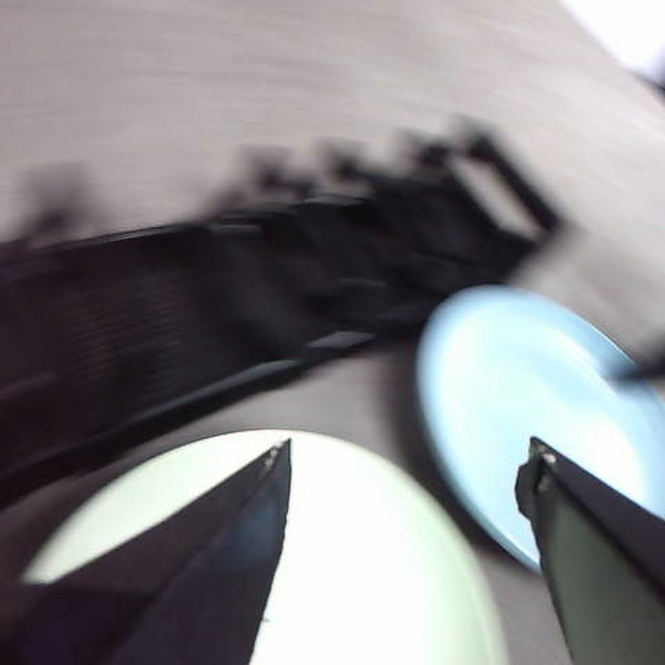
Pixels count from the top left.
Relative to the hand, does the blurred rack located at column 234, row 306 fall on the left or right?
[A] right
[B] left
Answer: B
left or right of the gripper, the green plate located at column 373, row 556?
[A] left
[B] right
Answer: A
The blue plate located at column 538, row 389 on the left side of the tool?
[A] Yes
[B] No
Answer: B
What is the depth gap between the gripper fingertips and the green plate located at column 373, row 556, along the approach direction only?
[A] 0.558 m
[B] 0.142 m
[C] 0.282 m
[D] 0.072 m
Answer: B
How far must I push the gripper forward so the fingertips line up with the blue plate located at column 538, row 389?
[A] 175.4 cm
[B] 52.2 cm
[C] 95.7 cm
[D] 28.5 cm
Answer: D
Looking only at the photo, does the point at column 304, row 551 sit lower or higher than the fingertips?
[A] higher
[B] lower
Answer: B
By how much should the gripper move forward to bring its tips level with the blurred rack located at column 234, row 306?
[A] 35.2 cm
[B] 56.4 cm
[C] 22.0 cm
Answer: C
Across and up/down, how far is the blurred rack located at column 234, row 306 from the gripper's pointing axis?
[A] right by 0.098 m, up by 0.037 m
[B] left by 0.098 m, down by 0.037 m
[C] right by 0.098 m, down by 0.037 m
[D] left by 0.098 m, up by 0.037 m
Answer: B
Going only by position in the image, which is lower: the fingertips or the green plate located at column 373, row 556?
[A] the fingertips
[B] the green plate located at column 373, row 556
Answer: B
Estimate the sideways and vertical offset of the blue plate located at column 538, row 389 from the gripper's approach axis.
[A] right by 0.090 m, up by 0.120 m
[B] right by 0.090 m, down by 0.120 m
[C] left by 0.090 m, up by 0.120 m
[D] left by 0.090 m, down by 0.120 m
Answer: B
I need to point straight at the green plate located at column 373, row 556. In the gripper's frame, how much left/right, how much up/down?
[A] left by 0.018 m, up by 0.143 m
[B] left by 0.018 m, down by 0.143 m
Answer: B
